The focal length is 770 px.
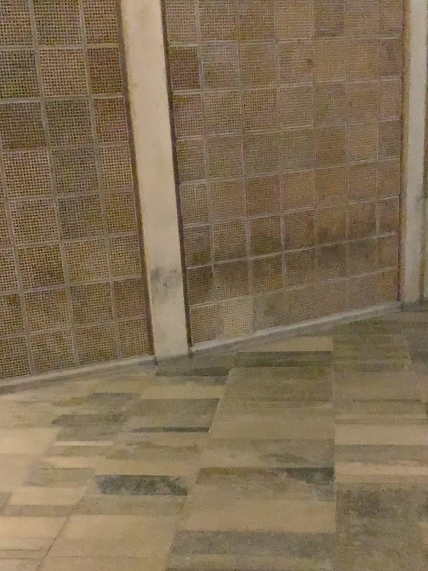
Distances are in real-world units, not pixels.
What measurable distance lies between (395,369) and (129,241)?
5.56 ft

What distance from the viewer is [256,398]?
13.4ft

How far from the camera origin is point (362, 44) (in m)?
4.96

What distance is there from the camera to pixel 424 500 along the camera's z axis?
2.97 meters

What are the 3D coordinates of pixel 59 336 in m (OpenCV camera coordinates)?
(-0.90, 0.30, 4.53)

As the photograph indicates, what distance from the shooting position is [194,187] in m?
4.64

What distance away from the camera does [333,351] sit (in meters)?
4.67

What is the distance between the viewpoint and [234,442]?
11.8 ft

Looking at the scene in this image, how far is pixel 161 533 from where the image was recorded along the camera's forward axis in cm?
289

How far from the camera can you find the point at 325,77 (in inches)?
193

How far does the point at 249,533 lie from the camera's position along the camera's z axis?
284cm

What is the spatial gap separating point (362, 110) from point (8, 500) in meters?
3.28

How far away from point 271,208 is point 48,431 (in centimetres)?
199

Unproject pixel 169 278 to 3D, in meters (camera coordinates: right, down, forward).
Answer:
(-0.27, -0.04, 4.68)

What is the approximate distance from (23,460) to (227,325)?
1.77 meters

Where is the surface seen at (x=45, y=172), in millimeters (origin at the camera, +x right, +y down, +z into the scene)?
(-917, -613, 4292)

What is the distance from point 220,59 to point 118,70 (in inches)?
25.0
